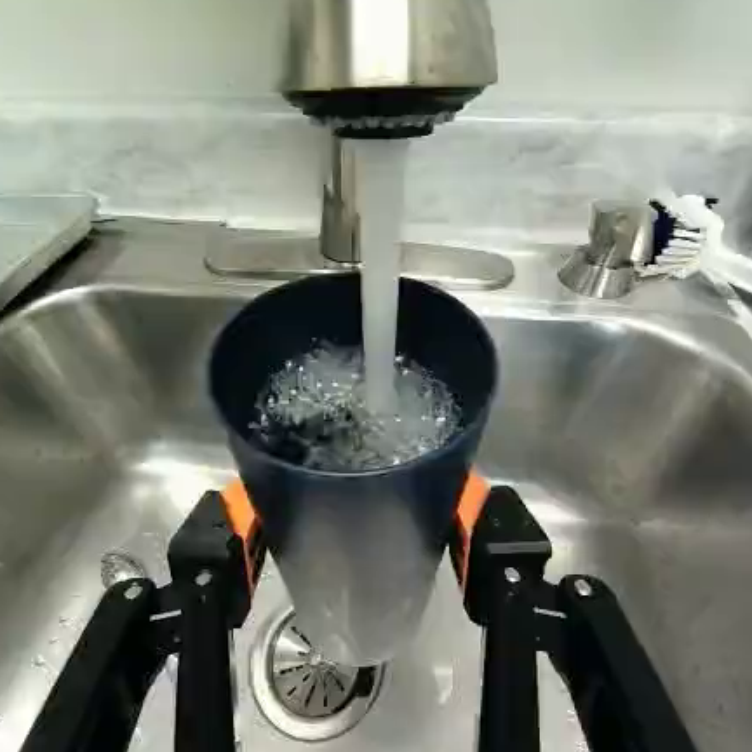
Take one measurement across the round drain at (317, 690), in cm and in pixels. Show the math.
True span ≈ 10.2 cm
Edges: (253, 649), (360, 718)
Span in pixels = √((360 − 253)² + (718 − 649)²) = 127 px
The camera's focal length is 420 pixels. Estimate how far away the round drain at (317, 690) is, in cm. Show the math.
Distance from the camera = focal length × true span ÷ span in pixels = 420 × 10.2 ÷ 127 = 33.7 cm
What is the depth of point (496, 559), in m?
0.126
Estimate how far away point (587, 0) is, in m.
0.292
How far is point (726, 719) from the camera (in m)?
0.230
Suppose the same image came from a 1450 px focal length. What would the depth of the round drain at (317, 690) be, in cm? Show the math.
Distance from the camera = focal length × true span ÷ span in pixels = 1450 × 10.2 ÷ 127 = 116.5 cm
